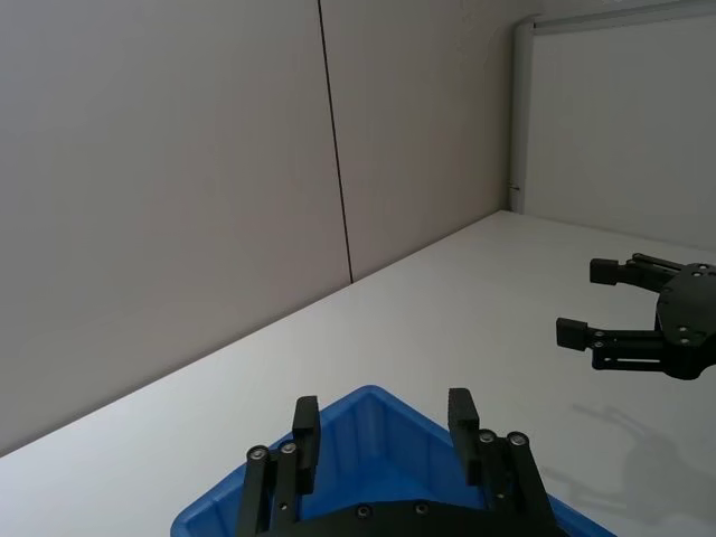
* **depth to the point at (197, 384):** 488 millimeters
* **depth at the point at (641, 50):** 661 millimeters
* **the point at (547, 314) camera distance:** 561 millimeters
